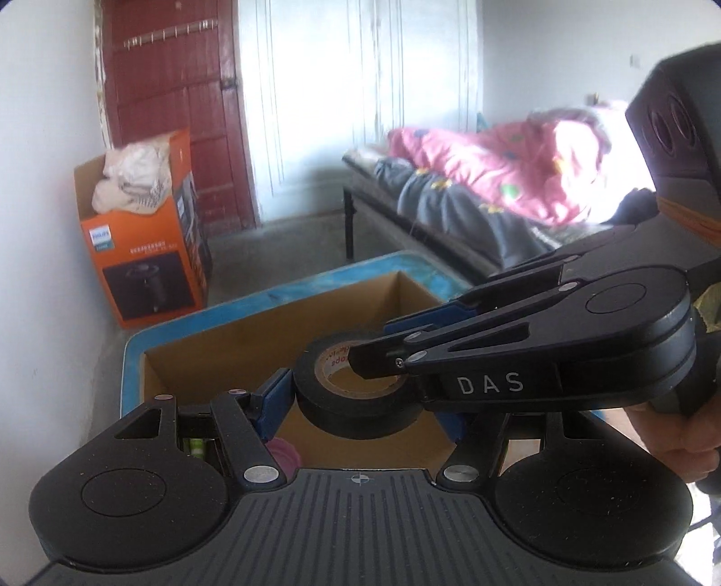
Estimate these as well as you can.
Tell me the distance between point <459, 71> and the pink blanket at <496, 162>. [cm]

165

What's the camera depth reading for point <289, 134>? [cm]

175

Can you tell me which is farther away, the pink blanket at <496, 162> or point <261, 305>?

pink blanket at <496, 162>

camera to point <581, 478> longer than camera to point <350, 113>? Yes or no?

No

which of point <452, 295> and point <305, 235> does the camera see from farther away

point <305, 235>

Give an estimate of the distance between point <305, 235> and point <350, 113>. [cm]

79

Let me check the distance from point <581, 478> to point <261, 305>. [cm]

52

